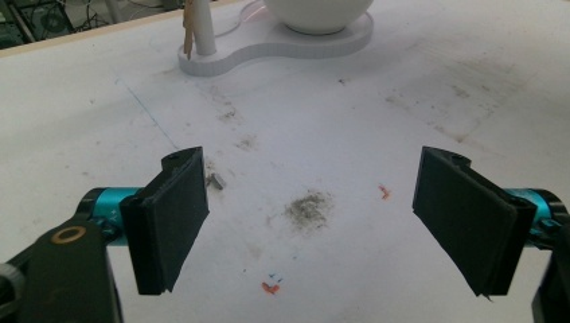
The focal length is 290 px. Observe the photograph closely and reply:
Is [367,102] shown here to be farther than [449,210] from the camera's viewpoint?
Yes

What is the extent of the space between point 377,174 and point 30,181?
23.9 cm

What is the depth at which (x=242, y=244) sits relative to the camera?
0.556ft

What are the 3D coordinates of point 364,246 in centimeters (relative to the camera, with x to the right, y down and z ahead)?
(4.7, 5.0, 17.1)

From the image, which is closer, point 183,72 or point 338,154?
point 338,154

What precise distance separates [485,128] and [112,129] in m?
0.313

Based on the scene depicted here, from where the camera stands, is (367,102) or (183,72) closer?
(367,102)

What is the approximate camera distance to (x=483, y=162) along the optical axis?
0.223m

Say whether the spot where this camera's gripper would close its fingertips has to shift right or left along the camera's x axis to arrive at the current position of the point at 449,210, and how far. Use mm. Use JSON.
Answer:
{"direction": "right", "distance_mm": 40}

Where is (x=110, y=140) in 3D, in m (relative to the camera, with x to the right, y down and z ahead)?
(-0.135, -0.016, 0.224)

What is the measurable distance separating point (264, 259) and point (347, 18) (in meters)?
0.264

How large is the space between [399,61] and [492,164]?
160mm

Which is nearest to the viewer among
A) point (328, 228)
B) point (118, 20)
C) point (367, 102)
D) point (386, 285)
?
point (386, 285)

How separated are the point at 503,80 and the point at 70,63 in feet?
1.497

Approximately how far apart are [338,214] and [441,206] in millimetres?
98

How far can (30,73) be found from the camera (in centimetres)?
28.6

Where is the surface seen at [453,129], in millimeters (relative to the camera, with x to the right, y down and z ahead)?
(144, -27, 248)

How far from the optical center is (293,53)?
1.047ft

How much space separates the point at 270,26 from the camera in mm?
345

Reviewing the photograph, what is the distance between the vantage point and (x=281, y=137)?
9.19 inches

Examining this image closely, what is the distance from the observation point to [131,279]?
0.150 m

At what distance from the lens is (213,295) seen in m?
0.149

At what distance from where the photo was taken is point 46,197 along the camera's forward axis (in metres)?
0.186

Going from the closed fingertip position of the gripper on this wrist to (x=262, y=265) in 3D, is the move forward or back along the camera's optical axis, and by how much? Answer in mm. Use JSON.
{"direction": "forward", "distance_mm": 48}

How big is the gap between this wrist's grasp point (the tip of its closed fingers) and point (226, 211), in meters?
0.088

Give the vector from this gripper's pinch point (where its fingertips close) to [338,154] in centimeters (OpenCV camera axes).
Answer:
(3.1, -1.3, 10.9)

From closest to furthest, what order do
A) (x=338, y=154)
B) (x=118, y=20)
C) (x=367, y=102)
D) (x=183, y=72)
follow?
1. (x=338, y=154)
2. (x=367, y=102)
3. (x=183, y=72)
4. (x=118, y=20)
